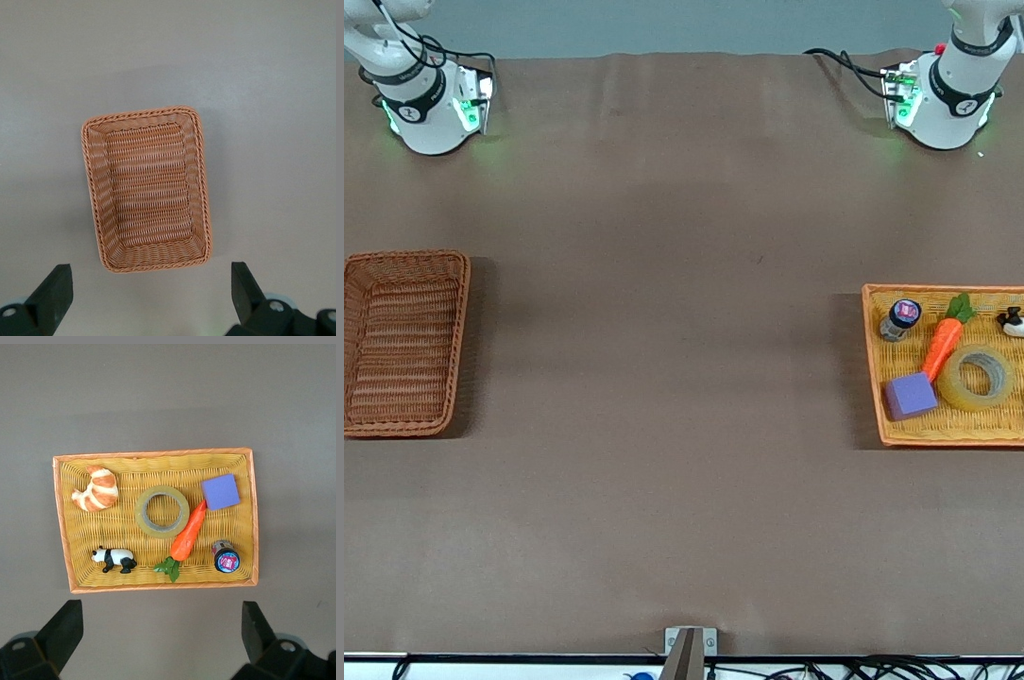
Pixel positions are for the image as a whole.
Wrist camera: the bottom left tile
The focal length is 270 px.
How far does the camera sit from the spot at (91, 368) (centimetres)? The camera is 57.8 cm from the spot at (91, 368).
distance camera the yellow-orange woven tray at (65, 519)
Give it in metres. Roughly 0.561 m.
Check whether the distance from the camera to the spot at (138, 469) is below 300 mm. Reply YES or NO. NO
